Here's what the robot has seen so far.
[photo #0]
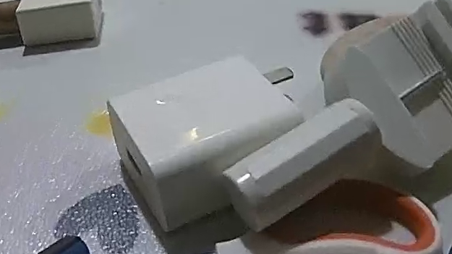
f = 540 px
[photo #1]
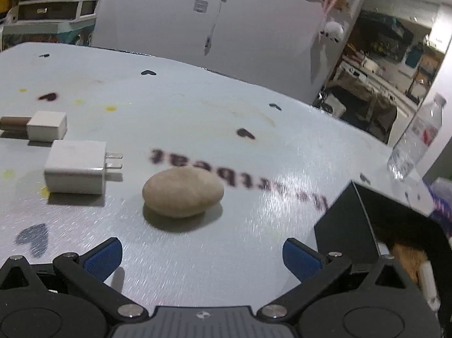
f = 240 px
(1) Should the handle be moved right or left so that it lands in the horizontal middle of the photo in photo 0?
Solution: Left
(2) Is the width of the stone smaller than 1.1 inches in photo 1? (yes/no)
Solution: No
